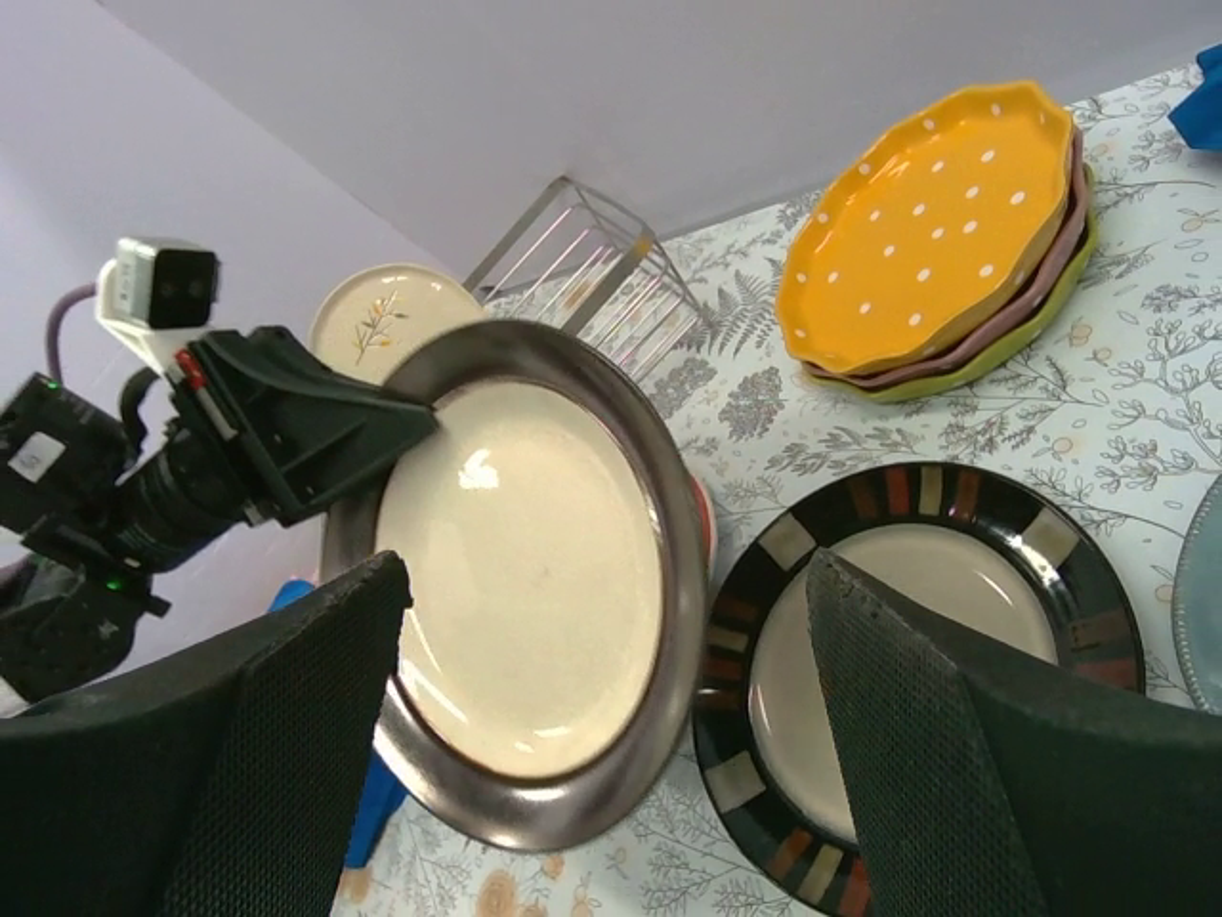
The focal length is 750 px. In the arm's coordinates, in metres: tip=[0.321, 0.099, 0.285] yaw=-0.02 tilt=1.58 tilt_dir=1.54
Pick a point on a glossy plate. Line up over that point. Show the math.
Glossy plate: at (927, 237)
Spot straight below the gripper: (1062, 841)
Error right in the image ≈ 0.056 m (measured in the arm's xy plane; from this camera angle, the point appears left of the landing spot)
Error up in the image ≈ 0.314 m
Image right, in the arm's axes = (cos(yaw), sin(yaw)) = (cos(-0.02), sin(-0.02)) = (1.000, -0.020)
Image up, in the arm's axes = (-sin(yaw), cos(yaw)) = (0.020, 1.000)
Move = error right · image right + error up · image up = 0.056 · (1.000, -0.020) + 0.314 · (0.020, 1.000) = (0.062, 0.313) m
Target = tip + move = (0.321, 0.099) + (0.062, 0.313) = (0.383, 0.412) m
Length of the move = √(0.062² + 0.313²) = 0.319 m
Lined up to begin with (within 0.02 m)? 0.319 ≥ 0.02, so no
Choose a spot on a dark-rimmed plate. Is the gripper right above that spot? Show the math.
Dark-rimmed plate: at (978, 505)
Spot straight below the gripper: (1062, 841)
Error right in the image ≈ 0.021 m (measured in the arm's xy plane; from this camera angle, the point appears left of the landing spot)
Error up in the image ≈ 0.145 m
Image right, in the arm's axes = (cos(yaw), sin(yaw)) = (cos(-0.02), sin(-0.02)) = (1.000, -0.020)
Image up, in the arm's axes = (-sin(yaw), cos(yaw)) = (0.020, 1.000)
Move = error right · image right + error up · image up = 0.021 · (1.000, -0.020) + 0.145 · (0.020, 1.000) = (0.024, 0.145) m
Target = tip + move = (0.321, 0.099) + (0.024, 0.145) = (0.345, 0.244) m
Length of the move = √(0.024² + 0.145²) = 0.147 m
Lined up (within 0.02 m)? 0.147 ≥ 0.02, so no
